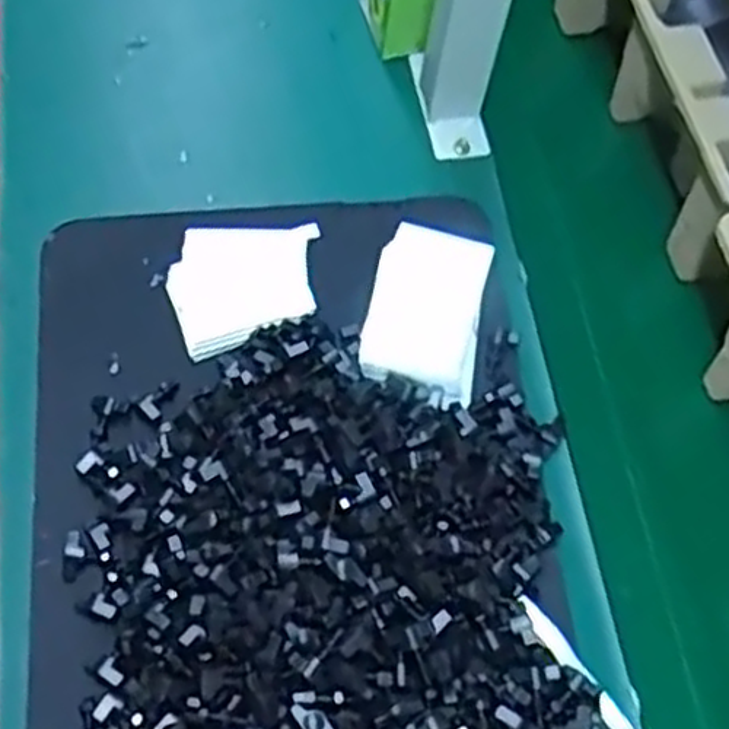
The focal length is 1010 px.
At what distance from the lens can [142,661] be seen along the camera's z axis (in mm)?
536

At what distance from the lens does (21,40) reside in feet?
2.42

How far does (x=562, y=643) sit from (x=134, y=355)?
0.994 ft

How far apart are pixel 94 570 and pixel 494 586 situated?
0.22 meters

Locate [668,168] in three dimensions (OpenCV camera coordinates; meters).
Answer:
(0.218, -0.141, 0.743)

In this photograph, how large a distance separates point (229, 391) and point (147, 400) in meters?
0.05

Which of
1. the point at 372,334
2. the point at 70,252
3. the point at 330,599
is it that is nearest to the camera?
the point at 330,599

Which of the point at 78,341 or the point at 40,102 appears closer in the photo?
the point at 78,341

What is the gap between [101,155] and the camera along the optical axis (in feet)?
2.31

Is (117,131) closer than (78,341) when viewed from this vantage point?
No

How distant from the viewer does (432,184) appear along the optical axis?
2.337 feet

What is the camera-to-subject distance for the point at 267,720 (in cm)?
51.5

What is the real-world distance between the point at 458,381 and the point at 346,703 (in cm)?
19.9

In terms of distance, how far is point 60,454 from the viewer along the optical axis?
0.59 m

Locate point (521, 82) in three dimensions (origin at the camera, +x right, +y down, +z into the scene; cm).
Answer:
(12.4, -22.5, 81.5)

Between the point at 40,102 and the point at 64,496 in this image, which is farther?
the point at 40,102

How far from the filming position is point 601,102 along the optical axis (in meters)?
0.79

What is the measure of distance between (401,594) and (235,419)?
140mm

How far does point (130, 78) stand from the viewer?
28.84 inches

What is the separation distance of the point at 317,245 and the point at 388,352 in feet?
0.36

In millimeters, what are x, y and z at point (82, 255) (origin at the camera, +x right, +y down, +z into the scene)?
(-187, -72, 660)

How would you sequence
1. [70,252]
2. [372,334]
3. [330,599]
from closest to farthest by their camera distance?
1. [330,599]
2. [372,334]
3. [70,252]

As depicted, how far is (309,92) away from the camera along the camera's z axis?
0.73 meters
